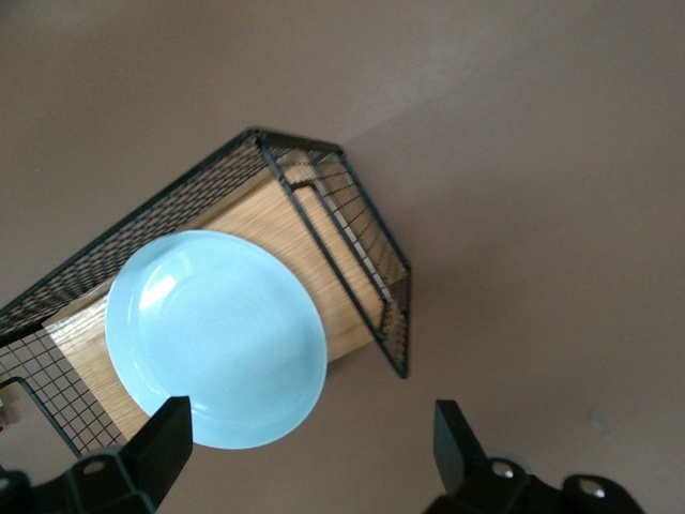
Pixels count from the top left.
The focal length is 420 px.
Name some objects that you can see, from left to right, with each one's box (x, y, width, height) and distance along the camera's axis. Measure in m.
1. black wire basket: [0, 128, 411, 250]; 0.344 m
2. wooden board: [46, 170, 336, 268]; 0.314 m
3. light blue plate: [105, 230, 221, 219]; 0.334 m

